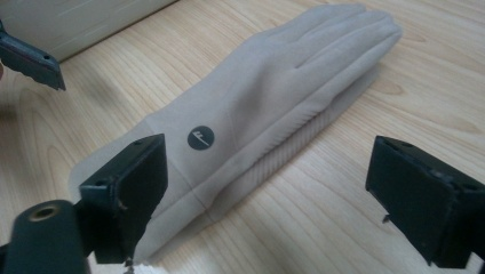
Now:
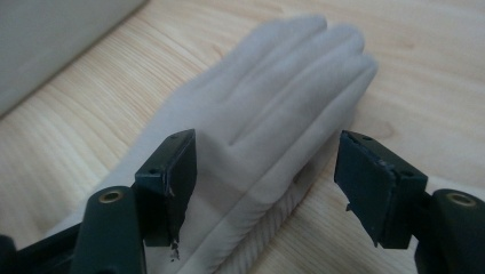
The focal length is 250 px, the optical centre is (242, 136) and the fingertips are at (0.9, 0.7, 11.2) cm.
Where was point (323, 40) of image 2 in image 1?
[363, 18]
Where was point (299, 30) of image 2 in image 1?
[345, 9]
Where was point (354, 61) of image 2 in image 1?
[387, 27]
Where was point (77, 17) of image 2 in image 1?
out of view
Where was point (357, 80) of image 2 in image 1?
[387, 39]
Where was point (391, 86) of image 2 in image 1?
[405, 63]
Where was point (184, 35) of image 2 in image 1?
[247, 9]
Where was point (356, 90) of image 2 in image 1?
[385, 46]
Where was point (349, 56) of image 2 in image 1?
[384, 24]
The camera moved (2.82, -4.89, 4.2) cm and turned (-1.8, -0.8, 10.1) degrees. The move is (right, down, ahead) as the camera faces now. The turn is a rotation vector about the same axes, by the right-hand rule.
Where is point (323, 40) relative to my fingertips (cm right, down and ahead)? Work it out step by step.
Same point in image 1: (363, 18)
Lens distortion: small
Corrected for the turn = (363, 18) rotated by (1.8, 0.8, -10.1) degrees = (346, -13)
Parallax in y = -13 - 40 = -53 px
Pixels from centre = -13 - 136 = -149 px
Depth = (focal length * move down - pixels from centre * move ahead) / parallax = (250 * (-4.89) - (-149) * 4.2) / (-53) = (-1222.5 - (-625.8)) / (-53) = -596.7 / (-53) = 11.3 cm
Right of the camera = (x - centre x) * depth / focal length = (323 - 242) * 11.3 / 250 = 3.7 cm
Down from the camera = (y - centre y) * depth / focal length = (40 - 136) * 11.3 / 250 = -4.3 cm
Offset = (right, down, depth) - fingertips = (3.7, -4.3, 11.3) - (0.9, 0.7, 11.2) = (2.8, -5.0, 0.1) cm
Between the fingers? no
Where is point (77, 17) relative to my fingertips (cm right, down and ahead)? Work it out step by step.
Same point in image 1: out of view, so can't triangulate
Depth by eye ≈ 20.9 cm
Right of the camera ≈ -14.0 cm
Down from the camera ≈ -10.1 cm
Offset = (right, down, depth) - fingertips = (-14.0, -10.1, 20.9) - (0.9, 0.7, 11.2) = (-14.9, -10.8, 9.7) cm
Between the fingers? no
